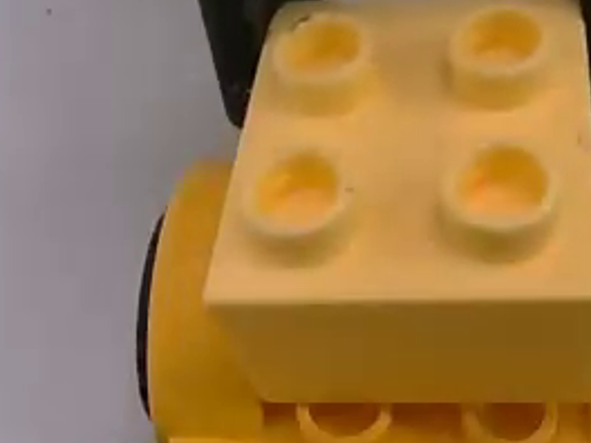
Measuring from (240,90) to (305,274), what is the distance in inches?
1.25

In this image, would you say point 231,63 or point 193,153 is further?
point 193,153

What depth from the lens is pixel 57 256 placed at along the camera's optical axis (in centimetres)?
13.0

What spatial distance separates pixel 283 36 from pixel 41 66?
77 mm

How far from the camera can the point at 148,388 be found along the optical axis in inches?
3.48

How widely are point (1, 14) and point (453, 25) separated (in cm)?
10.2

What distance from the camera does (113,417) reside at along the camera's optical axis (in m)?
0.114

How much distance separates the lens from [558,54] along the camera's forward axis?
82 millimetres

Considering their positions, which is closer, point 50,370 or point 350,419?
point 350,419

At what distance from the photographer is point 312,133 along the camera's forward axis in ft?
0.272

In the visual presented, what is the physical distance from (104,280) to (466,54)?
66 millimetres

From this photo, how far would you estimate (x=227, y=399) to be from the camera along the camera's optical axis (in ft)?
0.284

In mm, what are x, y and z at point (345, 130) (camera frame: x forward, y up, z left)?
(82, 9, -5)

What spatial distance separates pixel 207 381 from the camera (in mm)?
86

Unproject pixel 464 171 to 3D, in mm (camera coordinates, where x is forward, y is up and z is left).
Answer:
(74, 4, -15)

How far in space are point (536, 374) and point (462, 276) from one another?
0.043 feet

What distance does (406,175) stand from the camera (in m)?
0.078

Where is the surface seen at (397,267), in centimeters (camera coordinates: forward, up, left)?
(7.2, -0.4, -0.8)

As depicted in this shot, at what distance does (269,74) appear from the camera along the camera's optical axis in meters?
0.088

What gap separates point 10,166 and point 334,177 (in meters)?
0.078

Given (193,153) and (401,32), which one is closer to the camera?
(401,32)
